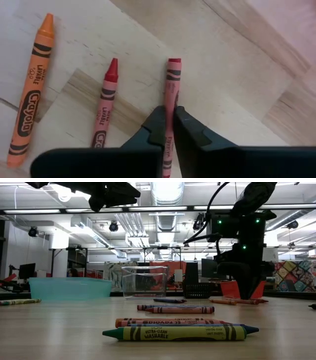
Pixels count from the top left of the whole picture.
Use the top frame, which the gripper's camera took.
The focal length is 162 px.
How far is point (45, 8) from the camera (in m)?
0.08
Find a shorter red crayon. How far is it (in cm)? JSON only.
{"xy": [105, 104], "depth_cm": 9.2}
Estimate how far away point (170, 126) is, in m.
0.10
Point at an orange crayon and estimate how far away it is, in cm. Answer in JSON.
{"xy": [31, 91], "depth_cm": 8.4}
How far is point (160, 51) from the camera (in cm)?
9.3
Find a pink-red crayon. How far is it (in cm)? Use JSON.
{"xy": [172, 89], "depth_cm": 9.4}
